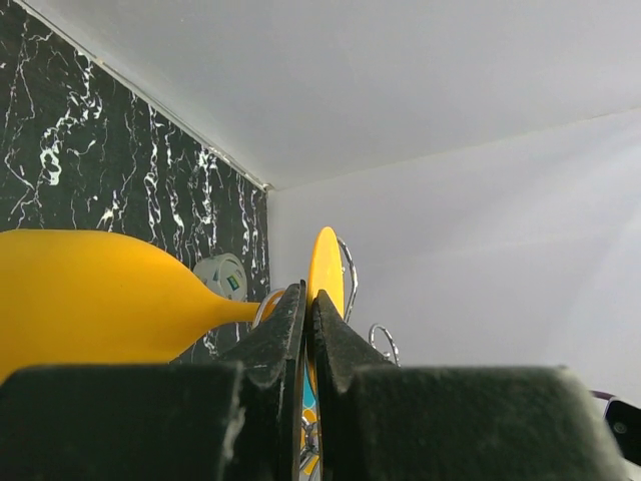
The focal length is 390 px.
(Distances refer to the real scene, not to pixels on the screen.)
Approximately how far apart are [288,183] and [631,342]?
762 mm

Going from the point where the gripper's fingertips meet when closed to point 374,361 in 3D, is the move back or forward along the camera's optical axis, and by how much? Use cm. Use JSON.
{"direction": "back", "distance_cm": 7.1}

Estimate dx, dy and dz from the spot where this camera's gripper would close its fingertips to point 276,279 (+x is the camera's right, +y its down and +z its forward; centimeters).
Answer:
(-8.6, 6.8, 80.3)

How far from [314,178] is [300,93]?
31.1cm

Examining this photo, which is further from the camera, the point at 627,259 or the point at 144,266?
the point at 627,259

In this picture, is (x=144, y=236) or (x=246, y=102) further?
(x=246, y=102)

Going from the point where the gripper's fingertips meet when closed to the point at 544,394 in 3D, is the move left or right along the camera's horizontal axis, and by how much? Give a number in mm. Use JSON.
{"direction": "right", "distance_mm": 21}

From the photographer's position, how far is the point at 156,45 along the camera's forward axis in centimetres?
55.0

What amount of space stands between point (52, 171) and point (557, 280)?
32.17 inches

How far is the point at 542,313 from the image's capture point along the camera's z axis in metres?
0.719

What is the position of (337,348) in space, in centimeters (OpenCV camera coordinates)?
(0.5, 2.3, 8.5)

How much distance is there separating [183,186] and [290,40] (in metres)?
0.290

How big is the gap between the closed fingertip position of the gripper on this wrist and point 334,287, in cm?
3.5

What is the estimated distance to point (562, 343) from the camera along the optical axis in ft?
2.274

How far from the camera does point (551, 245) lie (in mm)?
748

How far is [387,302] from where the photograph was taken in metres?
0.839

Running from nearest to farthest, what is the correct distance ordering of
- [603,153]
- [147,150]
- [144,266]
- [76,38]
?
[144,266], [76,38], [147,150], [603,153]

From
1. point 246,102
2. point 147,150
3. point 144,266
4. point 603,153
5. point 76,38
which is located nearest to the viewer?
point 144,266

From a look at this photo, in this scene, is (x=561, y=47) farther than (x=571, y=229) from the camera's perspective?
No

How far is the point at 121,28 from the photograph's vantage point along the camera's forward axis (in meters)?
0.517

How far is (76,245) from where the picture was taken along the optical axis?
0.183 meters

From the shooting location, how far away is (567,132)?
806 mm

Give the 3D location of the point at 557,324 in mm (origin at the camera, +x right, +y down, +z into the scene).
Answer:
(442, 147, 704)

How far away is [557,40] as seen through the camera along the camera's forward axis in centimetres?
61.4

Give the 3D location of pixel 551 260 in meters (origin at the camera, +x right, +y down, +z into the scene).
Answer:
(0.453, 0.032, 0.740)

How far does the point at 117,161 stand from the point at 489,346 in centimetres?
70.5

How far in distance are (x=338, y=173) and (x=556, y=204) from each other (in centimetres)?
47.2
